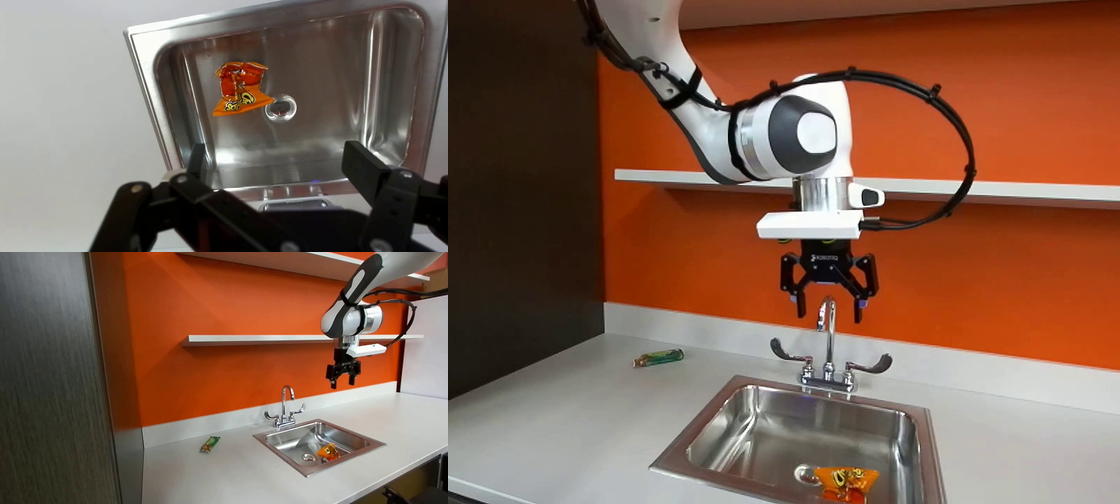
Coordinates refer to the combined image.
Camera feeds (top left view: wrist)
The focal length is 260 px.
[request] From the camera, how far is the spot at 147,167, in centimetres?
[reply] It's roughly 51.6 centimetres from the lens.
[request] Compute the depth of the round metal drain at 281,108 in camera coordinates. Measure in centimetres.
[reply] The depth is 55.0 centimetres.
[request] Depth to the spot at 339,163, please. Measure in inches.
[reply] It's about 22.6 inches away.
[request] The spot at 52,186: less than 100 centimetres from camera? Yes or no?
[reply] yes
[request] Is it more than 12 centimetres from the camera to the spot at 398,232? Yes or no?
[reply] no
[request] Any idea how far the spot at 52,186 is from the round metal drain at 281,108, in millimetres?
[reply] approx 522 millimetres
